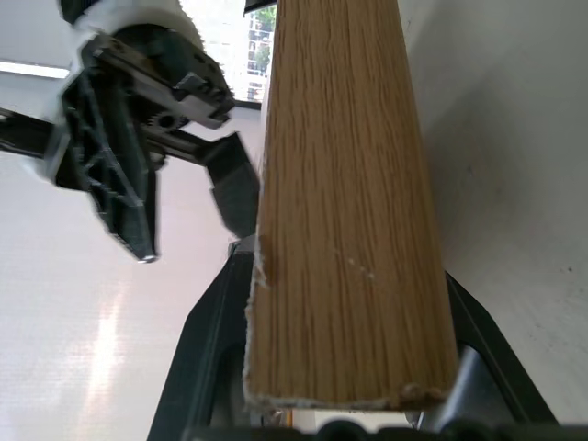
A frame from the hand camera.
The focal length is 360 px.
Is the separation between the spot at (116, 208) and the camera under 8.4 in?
Yes.

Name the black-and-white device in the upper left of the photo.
A robot arm's gripper

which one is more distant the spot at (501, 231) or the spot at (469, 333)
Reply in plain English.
the spot at (501, 231)

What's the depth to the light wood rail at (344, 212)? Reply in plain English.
Looks like 2.5 in.

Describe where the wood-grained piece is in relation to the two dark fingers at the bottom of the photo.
The wood-grained piece is between the two dark fingers.

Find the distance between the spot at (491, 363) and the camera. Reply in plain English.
I'd say 2.5 in.

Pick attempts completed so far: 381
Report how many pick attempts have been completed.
381 pick attempts

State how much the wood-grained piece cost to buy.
I can't tell its price from the photo.

